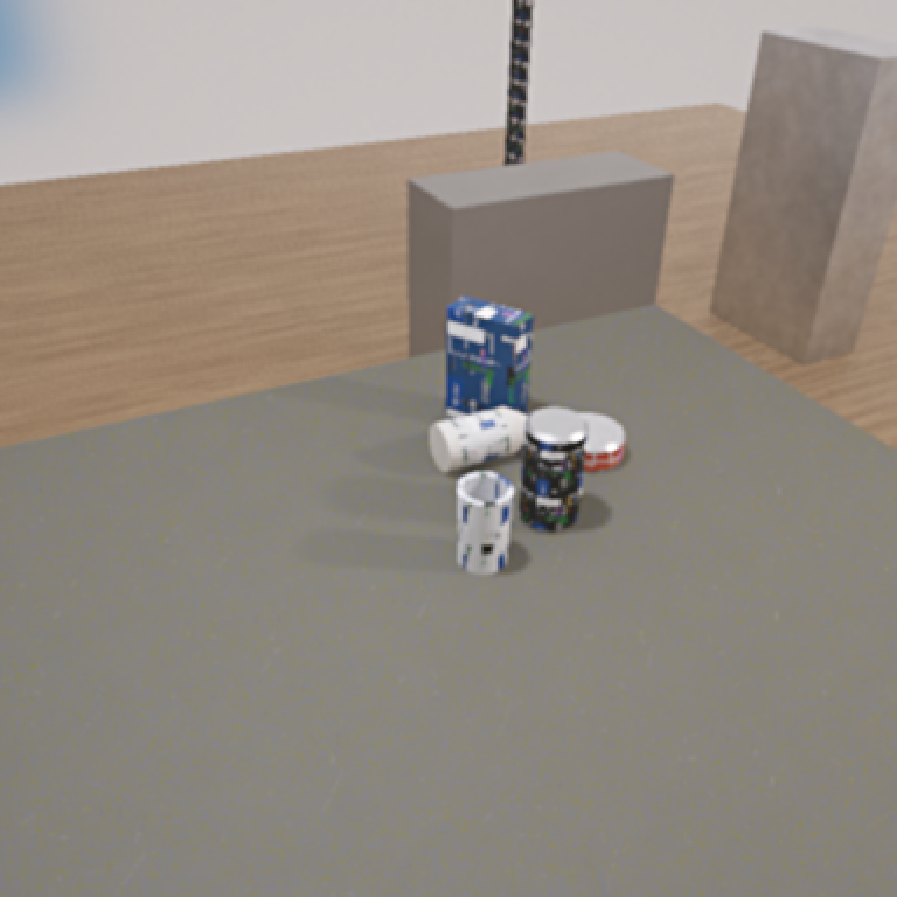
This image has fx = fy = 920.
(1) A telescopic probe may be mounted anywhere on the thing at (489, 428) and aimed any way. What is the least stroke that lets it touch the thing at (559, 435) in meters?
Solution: About 0.073m
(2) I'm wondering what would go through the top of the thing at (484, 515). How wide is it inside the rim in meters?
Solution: About 0.047m
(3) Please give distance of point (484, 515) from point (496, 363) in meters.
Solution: About 0.280m
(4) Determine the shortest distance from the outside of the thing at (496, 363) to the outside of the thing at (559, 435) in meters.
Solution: About 0.134m
